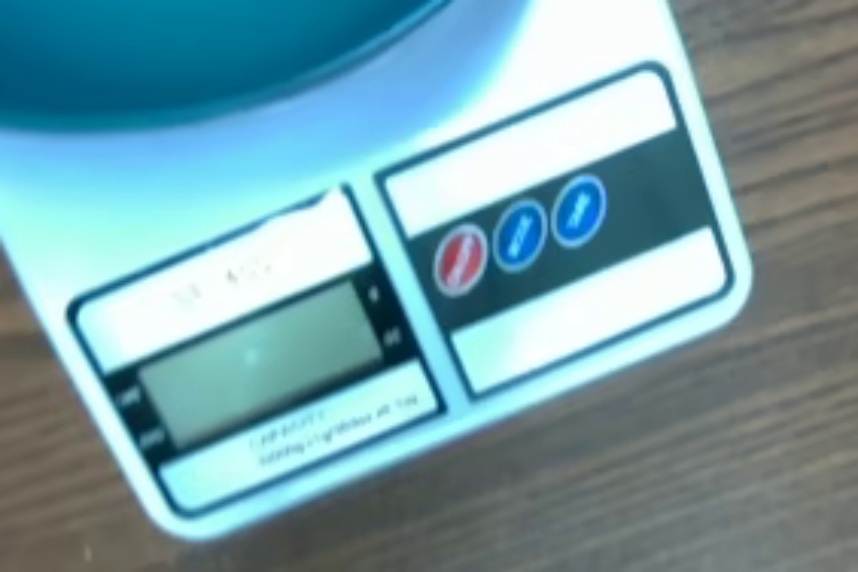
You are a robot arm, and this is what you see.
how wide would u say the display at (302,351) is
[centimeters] roughly 1.9 centimeters
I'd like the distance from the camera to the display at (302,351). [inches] roughly 8.7 inches
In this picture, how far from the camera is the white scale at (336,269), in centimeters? roughly 21.7 centimeters
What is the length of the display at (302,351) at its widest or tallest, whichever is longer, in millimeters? roughly 51 millimeters
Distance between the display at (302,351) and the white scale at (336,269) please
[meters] roughly 0.020 meters
